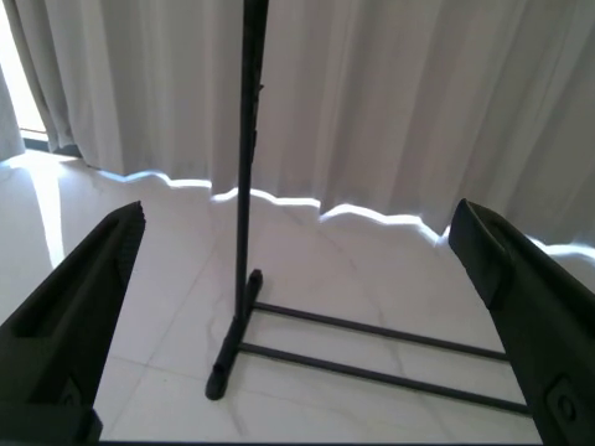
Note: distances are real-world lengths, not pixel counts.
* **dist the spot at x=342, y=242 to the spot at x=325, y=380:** 0.6 meters
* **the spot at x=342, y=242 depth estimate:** 1.4 meters
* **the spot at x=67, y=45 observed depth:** 1.3 meters
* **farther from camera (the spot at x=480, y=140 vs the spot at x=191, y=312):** The spot at x=480, y=140
